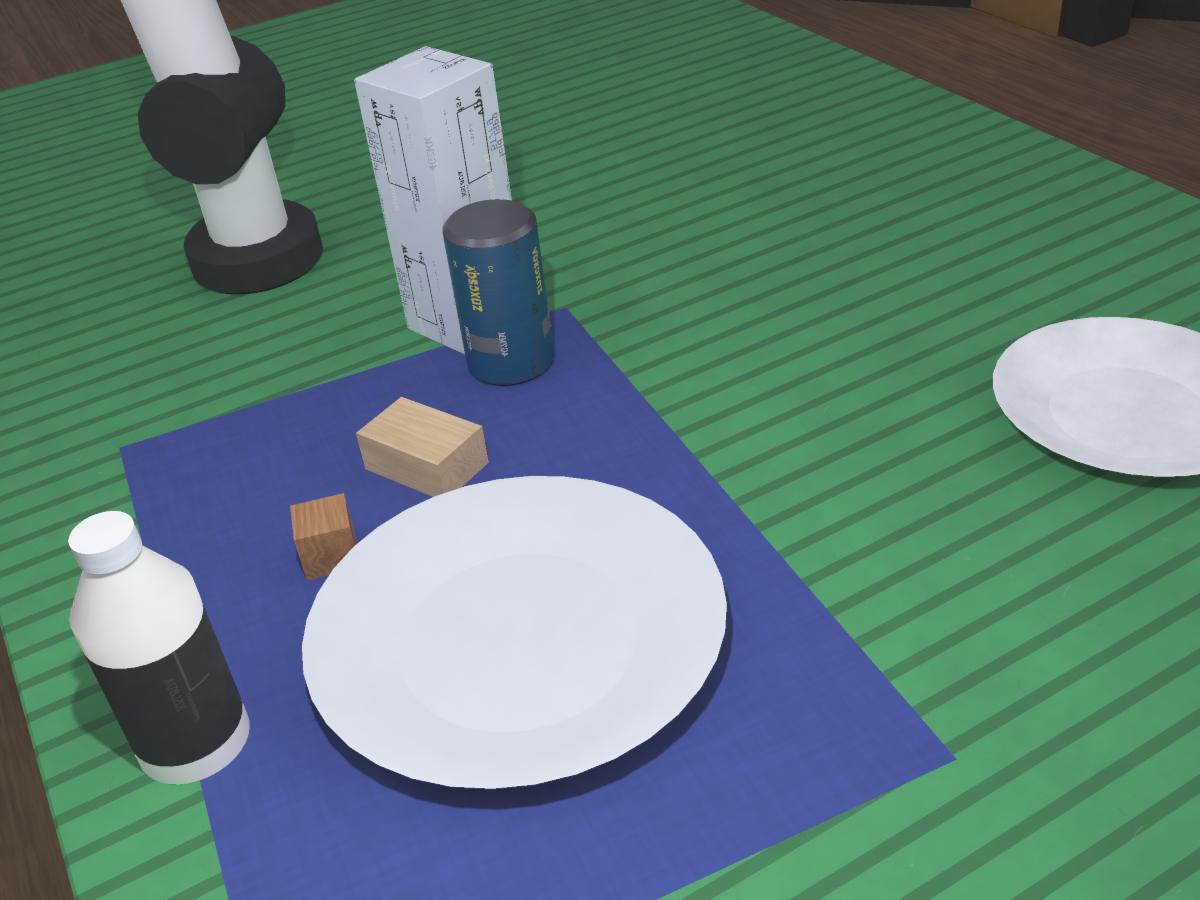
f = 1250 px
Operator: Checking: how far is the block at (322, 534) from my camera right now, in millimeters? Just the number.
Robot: 759
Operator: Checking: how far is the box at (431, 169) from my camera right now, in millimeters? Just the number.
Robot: 863
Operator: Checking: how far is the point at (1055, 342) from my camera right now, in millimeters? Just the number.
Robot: 879
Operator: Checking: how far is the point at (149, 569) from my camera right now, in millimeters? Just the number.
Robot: 602
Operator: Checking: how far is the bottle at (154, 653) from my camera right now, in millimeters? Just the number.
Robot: 605
